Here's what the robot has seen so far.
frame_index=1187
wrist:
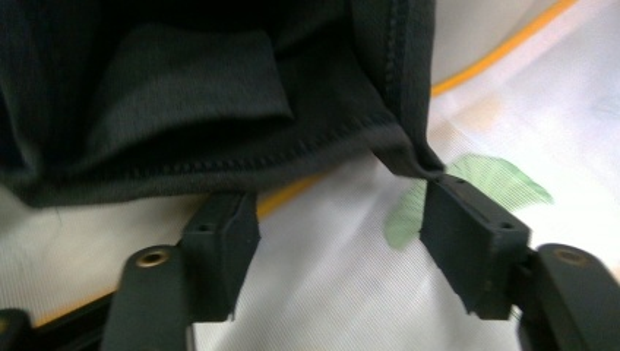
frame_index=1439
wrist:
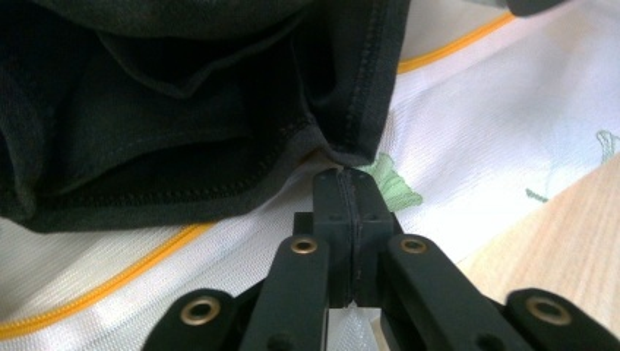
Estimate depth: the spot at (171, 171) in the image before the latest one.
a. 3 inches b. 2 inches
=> a
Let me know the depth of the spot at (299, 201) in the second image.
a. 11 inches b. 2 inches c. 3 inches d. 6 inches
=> d
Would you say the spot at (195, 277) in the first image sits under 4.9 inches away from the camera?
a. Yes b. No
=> a
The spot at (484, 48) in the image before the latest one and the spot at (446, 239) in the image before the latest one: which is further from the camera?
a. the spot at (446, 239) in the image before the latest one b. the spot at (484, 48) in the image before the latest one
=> b
